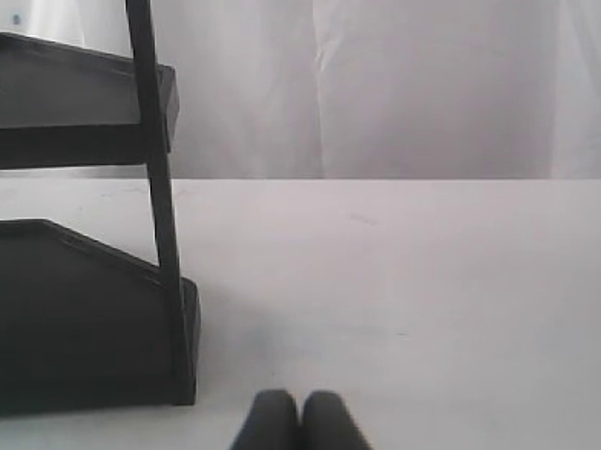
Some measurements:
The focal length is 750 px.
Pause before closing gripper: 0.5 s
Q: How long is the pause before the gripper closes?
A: 0.5 s
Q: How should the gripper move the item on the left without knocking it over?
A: Grip it firmly and move slowly
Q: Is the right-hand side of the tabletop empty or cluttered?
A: Empty
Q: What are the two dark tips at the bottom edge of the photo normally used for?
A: Gripping and picking things up
Q: If I'm looking through this camera, how far away is the white table near (488, 309)? Report lengths in cm. No need to be exact.
A: The camera is 54 cm from the white table near (488, 309).
